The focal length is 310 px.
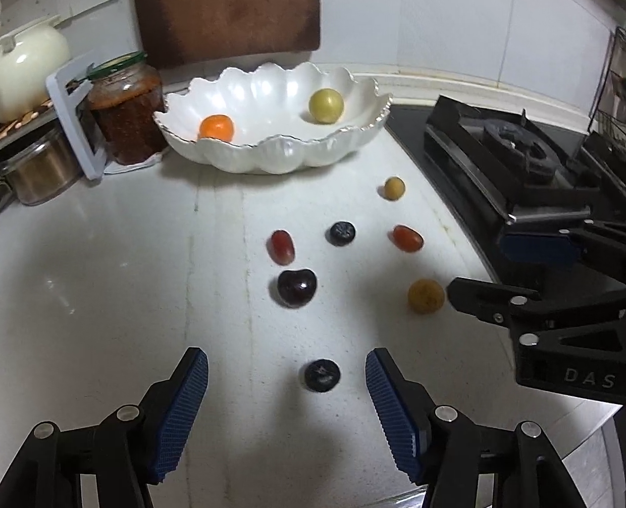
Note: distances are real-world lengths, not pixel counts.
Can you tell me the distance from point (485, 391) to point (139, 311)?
0.268m

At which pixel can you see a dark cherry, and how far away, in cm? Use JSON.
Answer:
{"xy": [296, 287], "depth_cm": 21.1}

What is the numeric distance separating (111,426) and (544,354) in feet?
0.436

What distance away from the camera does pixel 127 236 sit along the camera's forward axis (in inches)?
10.69

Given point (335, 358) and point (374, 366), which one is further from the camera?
point (335, 358)

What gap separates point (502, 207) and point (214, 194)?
0.308 metres

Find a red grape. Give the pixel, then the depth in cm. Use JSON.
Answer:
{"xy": [282, 246], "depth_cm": 24.3}

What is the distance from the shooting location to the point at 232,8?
330 millimetres

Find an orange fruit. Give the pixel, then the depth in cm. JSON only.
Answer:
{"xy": [217, 127], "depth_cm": 33.9}

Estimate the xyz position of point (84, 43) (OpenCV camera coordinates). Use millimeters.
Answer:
(-350, -349, 307)

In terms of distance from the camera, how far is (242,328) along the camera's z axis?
210 millimetres

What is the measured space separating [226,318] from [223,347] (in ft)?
0.079

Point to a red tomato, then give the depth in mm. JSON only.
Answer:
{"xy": [407, 238], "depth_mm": 256}

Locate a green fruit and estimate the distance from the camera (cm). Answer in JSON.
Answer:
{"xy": [326, 105], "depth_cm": 37.0}

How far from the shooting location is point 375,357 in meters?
0.111

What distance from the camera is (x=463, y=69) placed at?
1.595 ft

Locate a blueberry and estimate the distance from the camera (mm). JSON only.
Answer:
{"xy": [321, 376], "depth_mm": 177}

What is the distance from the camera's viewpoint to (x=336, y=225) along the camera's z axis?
10.25 inches

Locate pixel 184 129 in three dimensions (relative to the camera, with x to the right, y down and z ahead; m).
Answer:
(-0.160, -0.161, 0.348)

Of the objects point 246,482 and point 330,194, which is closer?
point 246,482

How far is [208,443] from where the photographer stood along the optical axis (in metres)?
0.156

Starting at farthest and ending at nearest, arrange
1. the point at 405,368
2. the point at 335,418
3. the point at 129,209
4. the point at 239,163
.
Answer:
the point at 129,209, the point at 239,163, the point at 405,368, the point at 335,418

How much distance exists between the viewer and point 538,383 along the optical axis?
0.082 metres
